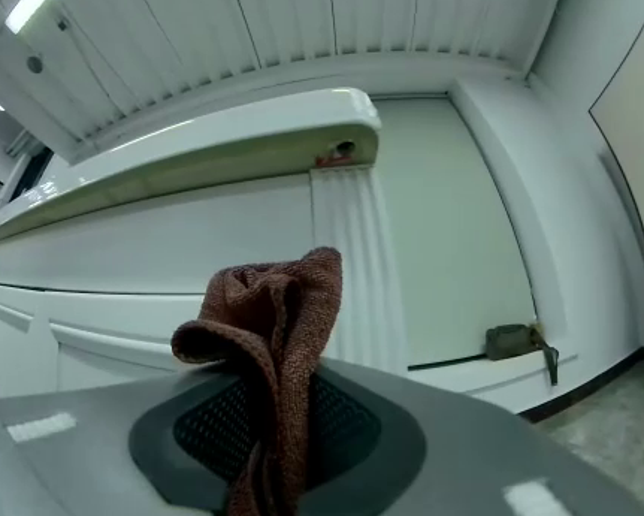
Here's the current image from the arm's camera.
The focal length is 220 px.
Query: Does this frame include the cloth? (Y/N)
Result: Y.
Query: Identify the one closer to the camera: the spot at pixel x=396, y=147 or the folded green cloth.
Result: I can't answer that: there isn't a folded green cloth in the photo.
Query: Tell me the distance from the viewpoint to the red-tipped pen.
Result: I can't find the red-tipped pen in this picture.
